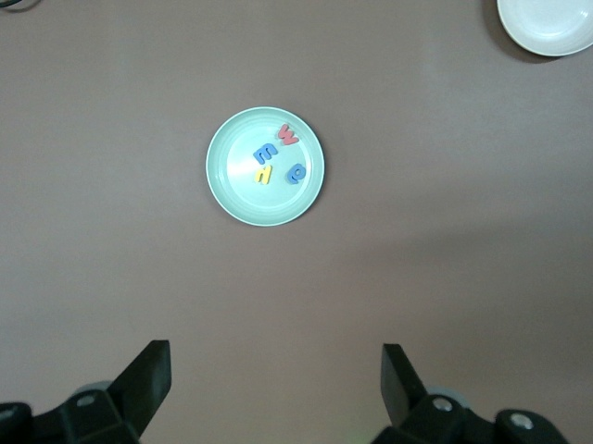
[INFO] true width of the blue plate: 7.9 inches
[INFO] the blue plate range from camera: 24.6 inches
